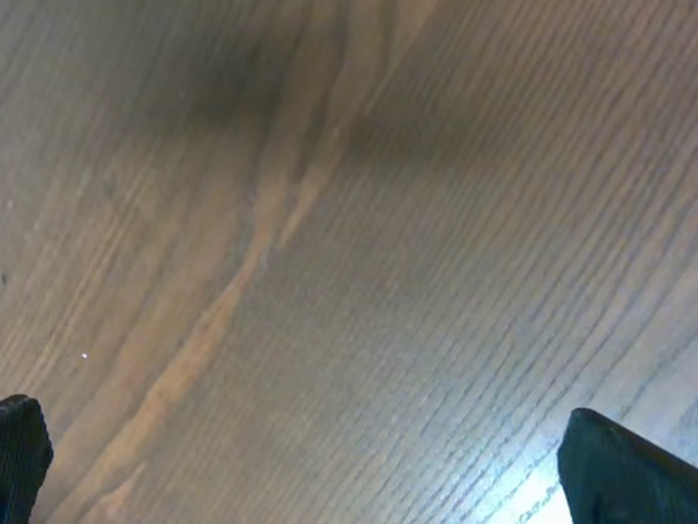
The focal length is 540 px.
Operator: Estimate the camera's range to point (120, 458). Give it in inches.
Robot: 11.6 inches.
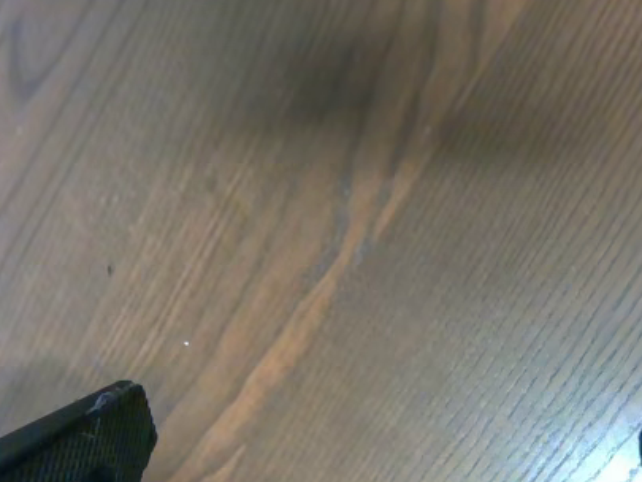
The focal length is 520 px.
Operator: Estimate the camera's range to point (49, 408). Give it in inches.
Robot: 14.7 inches.
